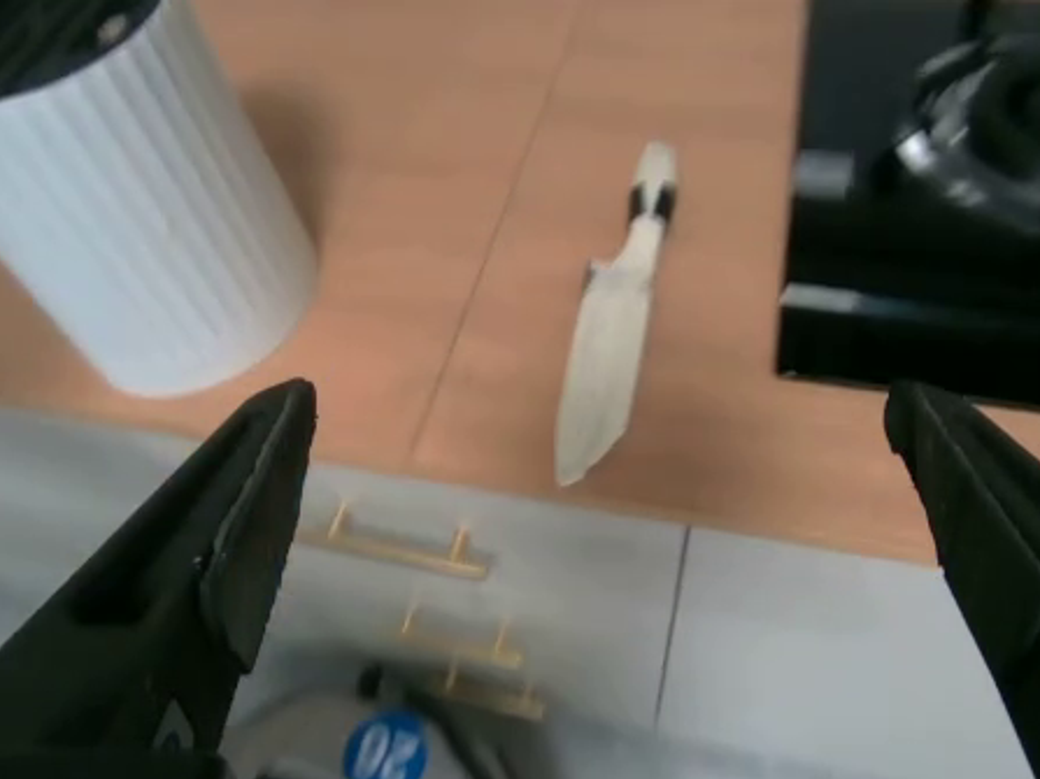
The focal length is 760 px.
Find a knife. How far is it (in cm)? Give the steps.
Location: (613, 349)
Opposite edges: (579, 308), (648, 322)
Size in pixels = sqrt((648 - 579)**2 + (322 - 308)**2) = 70 px
Real size ~ 3.9 cm
Distance = focal length * real size / size in pixels = 760 * 3.9 / 70 = 42.3 cm
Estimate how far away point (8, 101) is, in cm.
27.3
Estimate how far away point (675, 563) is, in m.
0.436
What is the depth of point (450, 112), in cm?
53.2
